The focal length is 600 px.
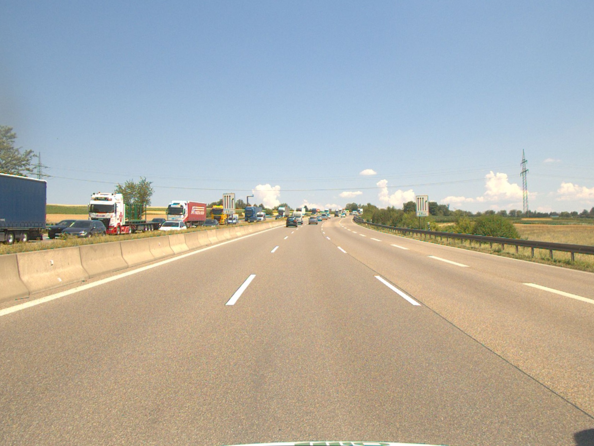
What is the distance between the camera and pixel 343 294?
506 inches

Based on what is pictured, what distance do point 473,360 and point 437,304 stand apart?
15.2 feet

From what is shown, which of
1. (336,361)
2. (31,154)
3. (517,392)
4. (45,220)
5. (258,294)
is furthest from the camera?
(31,154)

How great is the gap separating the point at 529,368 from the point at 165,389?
12.6 feet

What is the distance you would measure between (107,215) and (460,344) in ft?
171

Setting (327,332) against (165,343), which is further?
(327,332)

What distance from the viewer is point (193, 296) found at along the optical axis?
1242 cm

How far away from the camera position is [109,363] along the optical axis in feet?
21.4

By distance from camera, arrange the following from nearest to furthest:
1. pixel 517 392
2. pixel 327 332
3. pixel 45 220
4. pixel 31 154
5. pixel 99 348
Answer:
pixel 517 392 < pixel 99 348 < pixel 327 332 < pixel 45 220 < pixel 31 154

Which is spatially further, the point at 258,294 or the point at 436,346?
the point at 258,294

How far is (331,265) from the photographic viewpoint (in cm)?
2096

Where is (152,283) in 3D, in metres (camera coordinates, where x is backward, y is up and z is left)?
(-14.79, -1.40, 3.54)

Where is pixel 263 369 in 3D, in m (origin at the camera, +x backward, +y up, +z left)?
(-6.33, -1.47, 0.36)

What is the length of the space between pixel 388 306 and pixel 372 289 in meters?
2.78

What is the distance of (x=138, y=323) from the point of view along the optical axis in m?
9.12

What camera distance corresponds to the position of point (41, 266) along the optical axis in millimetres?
13225

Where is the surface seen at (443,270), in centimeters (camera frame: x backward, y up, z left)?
(-1921, -146, -473)

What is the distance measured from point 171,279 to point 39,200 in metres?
27.9

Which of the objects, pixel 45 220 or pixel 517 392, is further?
pixel 45 220

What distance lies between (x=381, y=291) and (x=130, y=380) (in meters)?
8.27

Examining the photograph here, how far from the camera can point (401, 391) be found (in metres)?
5.56

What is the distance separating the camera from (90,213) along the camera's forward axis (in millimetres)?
56370

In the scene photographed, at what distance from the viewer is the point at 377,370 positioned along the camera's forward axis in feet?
20.6
